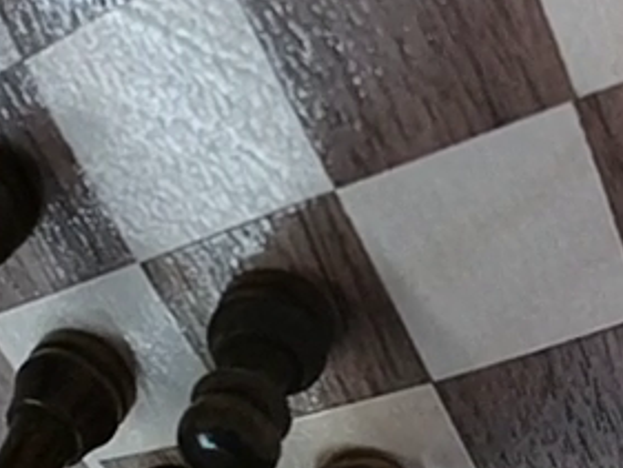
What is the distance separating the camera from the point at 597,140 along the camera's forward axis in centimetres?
8.0

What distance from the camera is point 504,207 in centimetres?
8.6

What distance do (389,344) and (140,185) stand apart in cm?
3.8

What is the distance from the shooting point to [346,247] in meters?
0.09

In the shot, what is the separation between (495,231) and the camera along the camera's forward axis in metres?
0.09

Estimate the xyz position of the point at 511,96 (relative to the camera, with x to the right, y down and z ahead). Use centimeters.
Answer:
(2.2, -1.5, 8.0)

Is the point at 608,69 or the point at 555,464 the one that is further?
the point at 555,464

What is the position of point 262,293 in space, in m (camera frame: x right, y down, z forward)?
(-0.006, 0.007, 0.093)

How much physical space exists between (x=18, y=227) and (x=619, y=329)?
0.08 metres

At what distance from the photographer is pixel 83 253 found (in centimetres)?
10.1

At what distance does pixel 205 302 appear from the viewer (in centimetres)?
10.1

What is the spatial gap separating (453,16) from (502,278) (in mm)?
33

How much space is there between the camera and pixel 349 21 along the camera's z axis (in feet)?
0.26

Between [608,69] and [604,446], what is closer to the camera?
[608,69]

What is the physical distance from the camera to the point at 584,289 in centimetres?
8.9

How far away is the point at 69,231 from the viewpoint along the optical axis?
0.10m

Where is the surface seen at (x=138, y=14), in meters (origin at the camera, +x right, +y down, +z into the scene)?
(-0.020, -0.025, 0.083)

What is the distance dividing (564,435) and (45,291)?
7.7cm

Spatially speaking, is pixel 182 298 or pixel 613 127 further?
pixel 182 298

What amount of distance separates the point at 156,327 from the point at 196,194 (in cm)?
2.3

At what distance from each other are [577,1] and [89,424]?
83mm
